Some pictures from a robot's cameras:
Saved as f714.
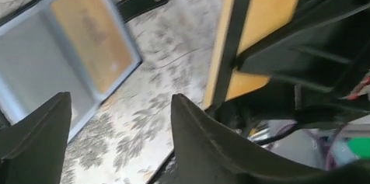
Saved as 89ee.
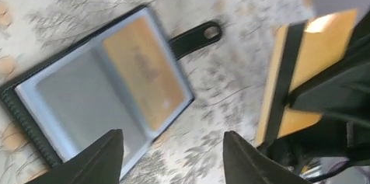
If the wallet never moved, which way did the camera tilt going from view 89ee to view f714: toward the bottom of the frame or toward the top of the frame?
Toward the bottom of the frame.
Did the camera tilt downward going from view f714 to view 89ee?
No.
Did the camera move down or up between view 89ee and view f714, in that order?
Down.
